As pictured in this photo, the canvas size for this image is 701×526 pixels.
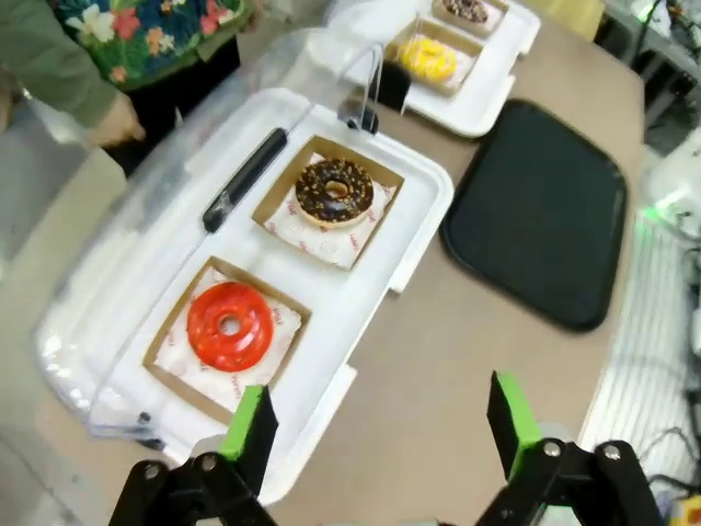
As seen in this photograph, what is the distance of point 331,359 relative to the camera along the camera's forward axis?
0.413 metres

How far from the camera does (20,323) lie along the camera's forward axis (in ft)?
3.953

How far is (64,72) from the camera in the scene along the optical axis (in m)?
0.410

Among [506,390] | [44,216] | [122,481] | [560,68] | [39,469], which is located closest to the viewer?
[506,390]

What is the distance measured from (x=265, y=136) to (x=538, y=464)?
0.275 meters

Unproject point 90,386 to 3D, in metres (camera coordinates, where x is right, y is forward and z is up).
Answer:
(-0.182, 0.228, -0.082)

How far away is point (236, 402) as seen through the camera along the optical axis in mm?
392

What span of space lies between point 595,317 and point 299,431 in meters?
0.405

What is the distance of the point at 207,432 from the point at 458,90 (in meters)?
0.587

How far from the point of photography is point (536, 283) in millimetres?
476

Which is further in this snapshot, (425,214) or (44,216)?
(44,216)

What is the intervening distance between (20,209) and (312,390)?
1.835 meters

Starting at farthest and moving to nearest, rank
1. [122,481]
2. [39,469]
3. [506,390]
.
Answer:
[39,469] > [122,481] > [506,390]

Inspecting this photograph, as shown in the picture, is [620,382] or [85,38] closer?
[85,38]

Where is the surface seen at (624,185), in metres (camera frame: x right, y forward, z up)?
(0.468, 0.554, 0.142)

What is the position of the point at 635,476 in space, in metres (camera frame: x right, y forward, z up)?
(0.071, 0.071, -0.052)

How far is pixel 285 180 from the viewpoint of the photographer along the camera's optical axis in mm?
466

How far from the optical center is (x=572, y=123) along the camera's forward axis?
1.945 ft

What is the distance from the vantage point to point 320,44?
1.141 ft

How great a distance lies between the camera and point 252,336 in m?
0.387

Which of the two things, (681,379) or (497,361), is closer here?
(497,361)

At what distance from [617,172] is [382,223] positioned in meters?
0.445

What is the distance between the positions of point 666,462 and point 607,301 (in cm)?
41.8
